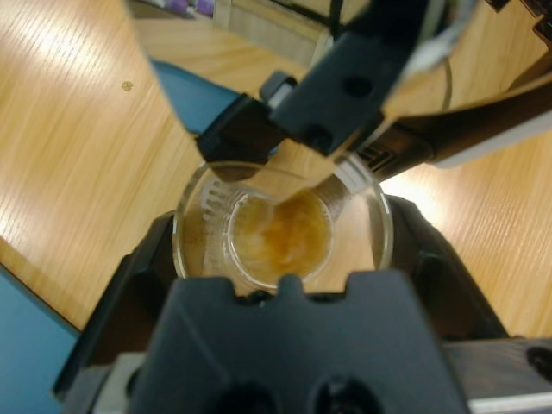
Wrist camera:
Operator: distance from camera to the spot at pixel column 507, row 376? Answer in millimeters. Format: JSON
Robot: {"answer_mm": 44}
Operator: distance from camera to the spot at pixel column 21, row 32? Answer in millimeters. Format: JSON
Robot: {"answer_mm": 189}
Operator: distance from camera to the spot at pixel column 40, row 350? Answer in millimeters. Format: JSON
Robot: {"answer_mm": 176}
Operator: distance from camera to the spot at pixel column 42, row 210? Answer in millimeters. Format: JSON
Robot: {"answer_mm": 183}
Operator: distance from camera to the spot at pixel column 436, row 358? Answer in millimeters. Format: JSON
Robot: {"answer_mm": 42}
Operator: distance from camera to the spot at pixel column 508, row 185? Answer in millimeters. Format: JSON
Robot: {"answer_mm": 206}
